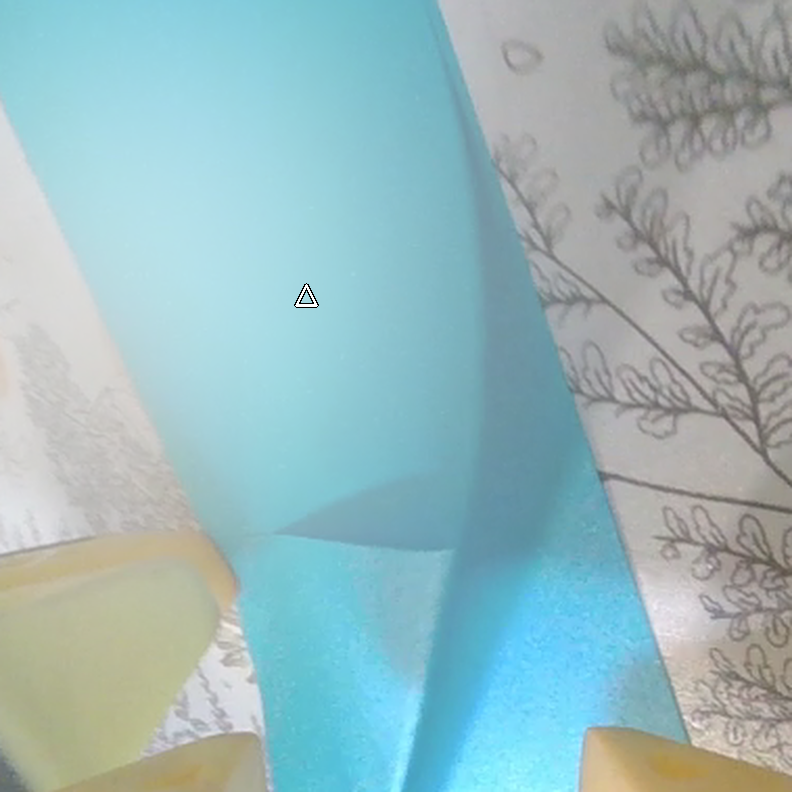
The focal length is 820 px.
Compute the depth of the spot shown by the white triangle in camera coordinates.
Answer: 10.7 cm.
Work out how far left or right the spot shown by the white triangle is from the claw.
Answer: Left by 1.5 cm.
